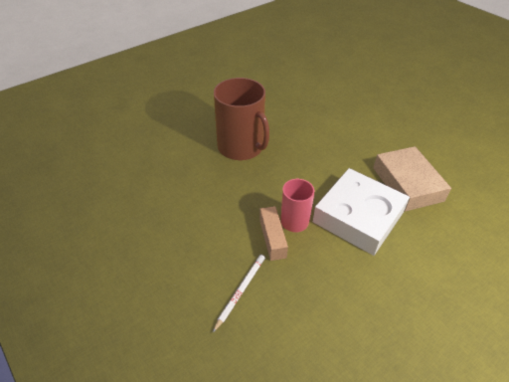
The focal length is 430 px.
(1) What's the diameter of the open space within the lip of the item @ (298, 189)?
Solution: About 1.7 in
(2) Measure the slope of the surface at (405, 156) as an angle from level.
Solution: About 0°
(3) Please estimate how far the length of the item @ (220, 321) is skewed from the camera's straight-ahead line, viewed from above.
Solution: About 28°
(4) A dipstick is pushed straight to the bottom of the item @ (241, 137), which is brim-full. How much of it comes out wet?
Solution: About 4.5 in
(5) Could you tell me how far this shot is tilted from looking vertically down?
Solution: About 44°
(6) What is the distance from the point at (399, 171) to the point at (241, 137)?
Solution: About 10.9 in
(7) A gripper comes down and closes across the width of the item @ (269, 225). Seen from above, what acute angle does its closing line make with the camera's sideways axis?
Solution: About 12°
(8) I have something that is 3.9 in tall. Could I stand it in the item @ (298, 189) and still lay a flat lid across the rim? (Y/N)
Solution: N
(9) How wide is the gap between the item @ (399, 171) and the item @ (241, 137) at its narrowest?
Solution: About 7.6 in
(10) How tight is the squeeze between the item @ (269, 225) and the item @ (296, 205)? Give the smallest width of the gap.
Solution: About 0.3 in
